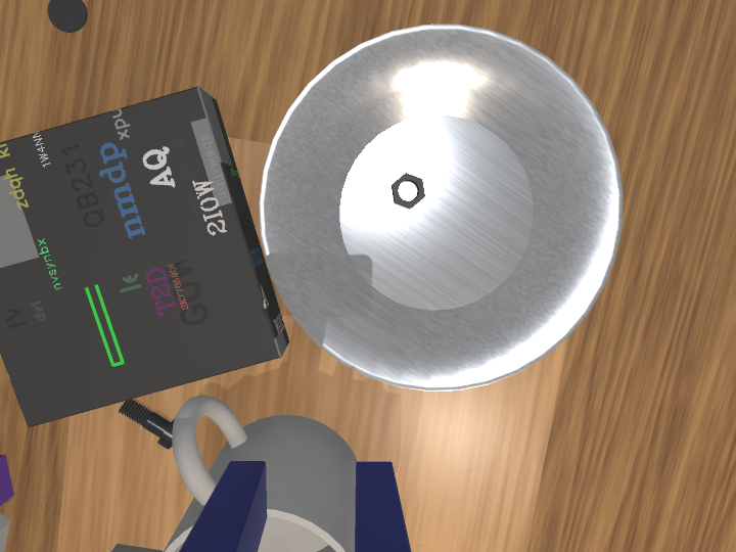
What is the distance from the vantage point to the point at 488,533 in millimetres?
321

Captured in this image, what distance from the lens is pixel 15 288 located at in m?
0.264

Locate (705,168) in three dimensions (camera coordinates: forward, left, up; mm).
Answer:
(299, -185, 59)

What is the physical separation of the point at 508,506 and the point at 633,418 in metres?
0.088

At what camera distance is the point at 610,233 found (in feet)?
0.919

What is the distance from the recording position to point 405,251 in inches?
11.69

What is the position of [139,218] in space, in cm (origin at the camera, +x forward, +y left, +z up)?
(26.1, 10.9, 2.8)

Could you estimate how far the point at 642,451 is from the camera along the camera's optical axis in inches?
12.51

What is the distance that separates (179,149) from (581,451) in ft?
0.894

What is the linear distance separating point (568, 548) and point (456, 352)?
14.3 cm

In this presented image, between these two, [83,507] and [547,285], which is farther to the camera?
[83,507]

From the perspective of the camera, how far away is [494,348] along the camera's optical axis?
292mm

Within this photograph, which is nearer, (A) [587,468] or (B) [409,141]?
(B) [409,141]

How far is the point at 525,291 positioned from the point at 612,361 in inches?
2.70

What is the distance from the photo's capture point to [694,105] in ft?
0.969

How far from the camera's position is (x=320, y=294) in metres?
0.287
